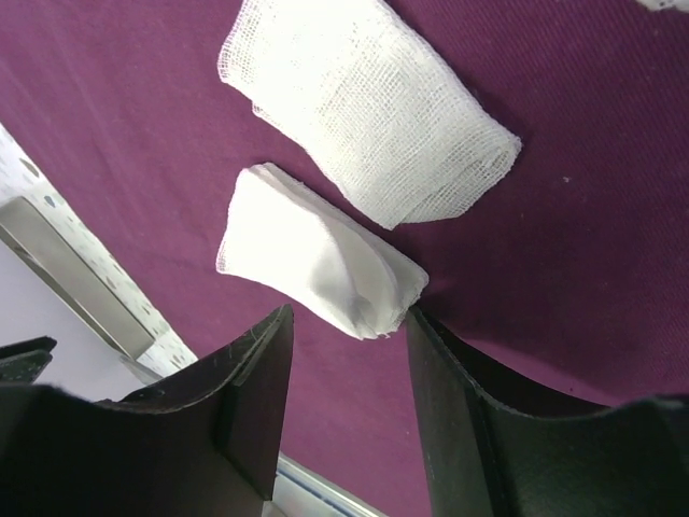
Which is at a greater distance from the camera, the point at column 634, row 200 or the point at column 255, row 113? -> The point at column 255, row 113 is further.
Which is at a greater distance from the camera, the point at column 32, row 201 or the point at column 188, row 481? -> The point at column 32, row 201 is further.
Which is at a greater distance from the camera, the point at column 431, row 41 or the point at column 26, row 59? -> The point at column 26, row 59 is further.
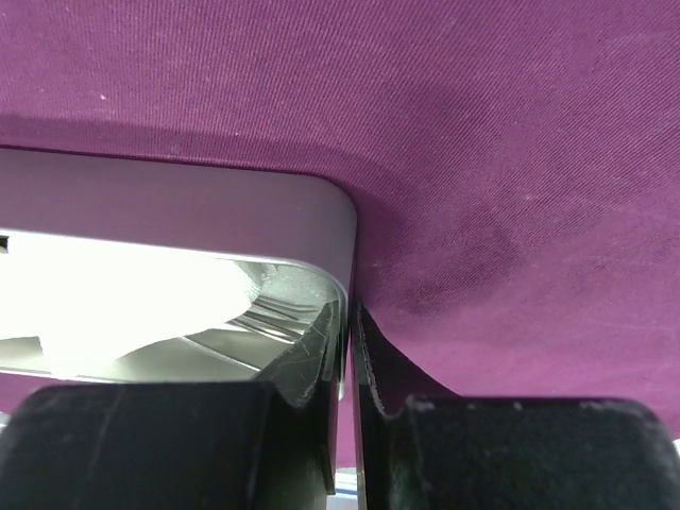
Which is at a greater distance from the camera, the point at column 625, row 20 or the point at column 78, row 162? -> The point at column 78, row 162 is further.
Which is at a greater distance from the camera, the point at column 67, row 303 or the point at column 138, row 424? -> The point at column 67, row 303 is further.
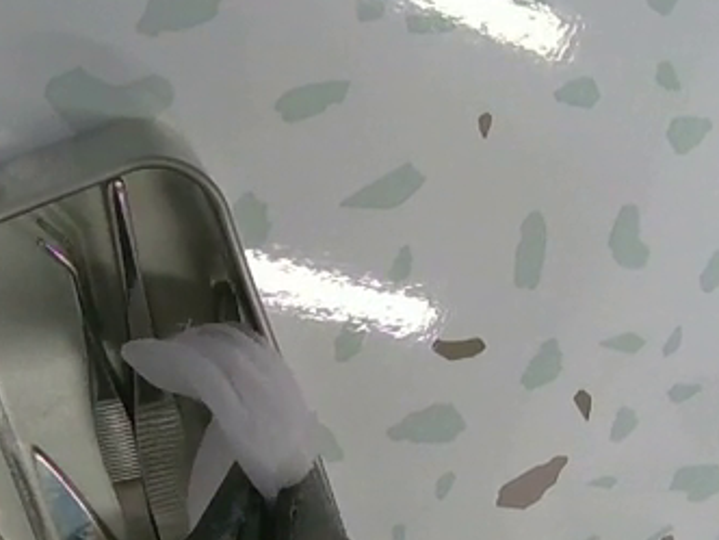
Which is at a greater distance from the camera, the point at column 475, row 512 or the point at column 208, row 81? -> The point at column 475, row 512 is further.
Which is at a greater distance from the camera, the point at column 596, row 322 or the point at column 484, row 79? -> The point at column 596, row 322 is further.
